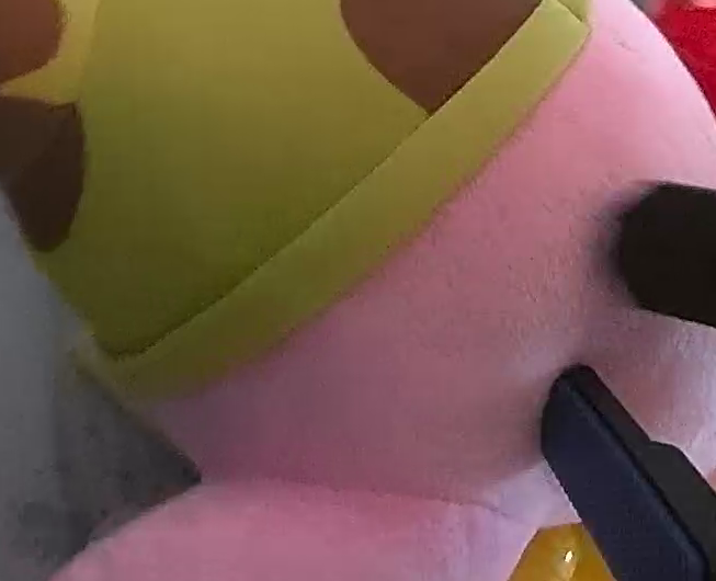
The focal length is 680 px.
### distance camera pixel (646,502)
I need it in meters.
0.081 meters

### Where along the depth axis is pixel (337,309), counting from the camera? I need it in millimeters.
97 millimeters

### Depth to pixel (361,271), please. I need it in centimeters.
9.5 centimeters

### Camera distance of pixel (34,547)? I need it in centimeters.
16.0 centimeters

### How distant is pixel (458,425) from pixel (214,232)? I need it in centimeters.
4.8 centimeters

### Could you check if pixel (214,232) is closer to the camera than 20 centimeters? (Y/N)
Y

